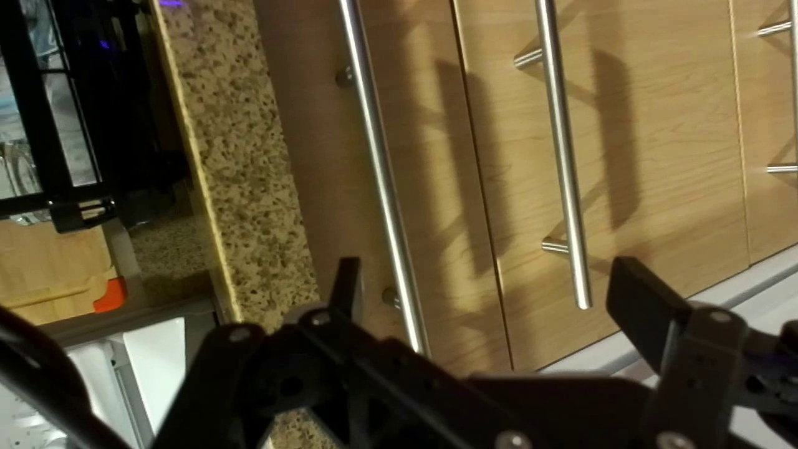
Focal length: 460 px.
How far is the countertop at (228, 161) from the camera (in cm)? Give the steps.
True span ~ 4.1 cm
Edge pixels: (192, 169), (286, 149)
Span in the image = sqrt((286 - 192)**2 + (169 - 149)**2) = 96 px
Depth = focal length * true span / span in the image = 460 * 4.1 / 96 = 19.6 cm
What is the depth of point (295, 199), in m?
0.21
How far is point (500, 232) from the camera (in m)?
0.31
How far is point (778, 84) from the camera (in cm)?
44.7
